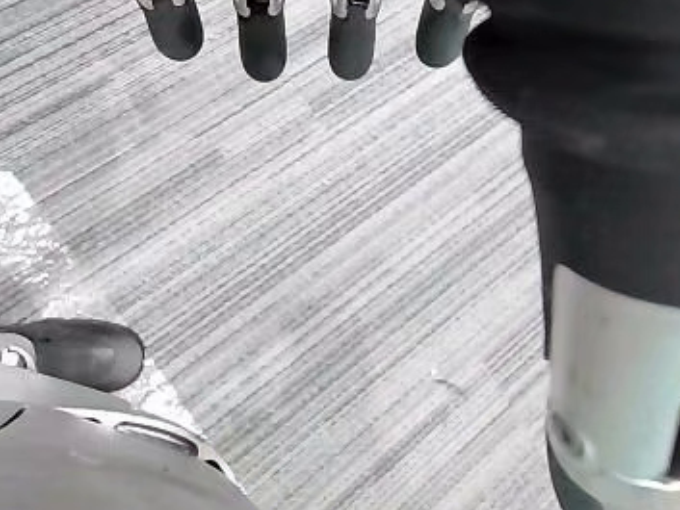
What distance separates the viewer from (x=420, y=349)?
2.097 feet

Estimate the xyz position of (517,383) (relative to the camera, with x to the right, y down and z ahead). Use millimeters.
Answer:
(199, 143, 671)

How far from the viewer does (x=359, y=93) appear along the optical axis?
641 millimetres

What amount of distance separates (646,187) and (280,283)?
0.547 meters

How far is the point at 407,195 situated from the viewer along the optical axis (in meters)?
0.647

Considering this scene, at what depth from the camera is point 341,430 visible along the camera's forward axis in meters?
0.610

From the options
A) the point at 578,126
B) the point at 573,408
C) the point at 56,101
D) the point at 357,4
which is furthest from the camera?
the point at 56,101

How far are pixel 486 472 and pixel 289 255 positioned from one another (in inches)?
12.51

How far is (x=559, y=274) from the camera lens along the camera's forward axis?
0.265 ft

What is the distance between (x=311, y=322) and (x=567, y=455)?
0.513 meters

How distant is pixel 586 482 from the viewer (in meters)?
0.098

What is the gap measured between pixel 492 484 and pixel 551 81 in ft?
2.183

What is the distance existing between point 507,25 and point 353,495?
0.608m

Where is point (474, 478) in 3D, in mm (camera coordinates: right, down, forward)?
(145, 237, 649)

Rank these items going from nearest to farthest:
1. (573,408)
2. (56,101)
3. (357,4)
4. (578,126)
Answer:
(578,126) < (573,408) < (357,4) < (56,101)

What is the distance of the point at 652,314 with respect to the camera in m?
0.072

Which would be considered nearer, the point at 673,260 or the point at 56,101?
the point at 673,260

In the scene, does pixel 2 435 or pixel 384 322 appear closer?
pixel 2 435

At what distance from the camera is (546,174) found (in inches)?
2.74

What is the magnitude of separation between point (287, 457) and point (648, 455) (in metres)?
0.542

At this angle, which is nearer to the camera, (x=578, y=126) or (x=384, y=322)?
(x=578, y=126)

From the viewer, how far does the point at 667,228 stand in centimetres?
6.3

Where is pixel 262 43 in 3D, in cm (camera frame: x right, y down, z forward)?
(-2.4, -6.6, 17.5)
